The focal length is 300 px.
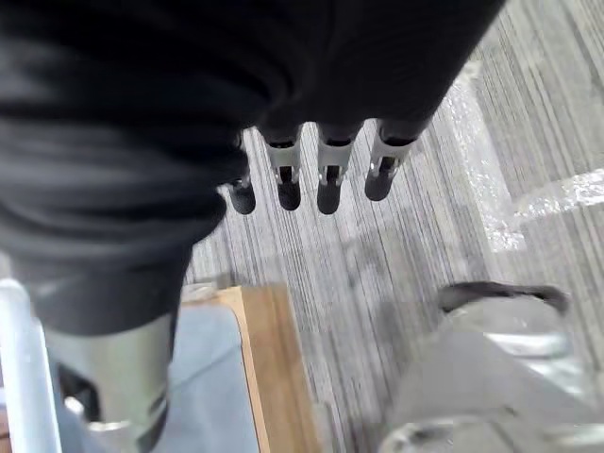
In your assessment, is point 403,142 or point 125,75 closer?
point 125,75

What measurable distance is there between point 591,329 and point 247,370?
52.4 cm

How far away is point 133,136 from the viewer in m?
0.05

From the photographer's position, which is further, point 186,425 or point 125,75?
point 186,425

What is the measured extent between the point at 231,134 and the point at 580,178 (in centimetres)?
60.4

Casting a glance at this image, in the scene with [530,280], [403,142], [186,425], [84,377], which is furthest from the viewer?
[530,280]

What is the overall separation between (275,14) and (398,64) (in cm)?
3.4

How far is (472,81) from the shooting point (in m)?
0.52

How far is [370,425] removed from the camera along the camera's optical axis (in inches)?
22.69

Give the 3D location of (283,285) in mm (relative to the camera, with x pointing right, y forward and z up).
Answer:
(-8, 656, -98)

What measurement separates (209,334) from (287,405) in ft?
0.74

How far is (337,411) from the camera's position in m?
0.60

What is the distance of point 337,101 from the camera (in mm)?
83

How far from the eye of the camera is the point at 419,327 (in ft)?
1.76

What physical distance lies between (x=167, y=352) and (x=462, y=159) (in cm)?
57.5

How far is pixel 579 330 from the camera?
448 mm

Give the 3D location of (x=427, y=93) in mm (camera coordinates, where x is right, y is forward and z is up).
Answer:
(40, 86, 42)

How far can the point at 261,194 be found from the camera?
68.3cm

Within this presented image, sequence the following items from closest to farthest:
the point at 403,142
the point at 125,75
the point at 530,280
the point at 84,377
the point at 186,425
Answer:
1. the point at 125,75
2. the point at 84,377
3. the point at 403,142
4. the point at 186,425
5. the point at 530,280

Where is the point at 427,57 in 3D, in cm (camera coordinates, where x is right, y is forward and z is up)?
(3.3, 7.0, 4.3)

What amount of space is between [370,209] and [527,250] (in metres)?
0.26

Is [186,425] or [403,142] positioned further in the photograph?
[186,425]

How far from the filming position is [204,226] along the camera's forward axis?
0.220 ft
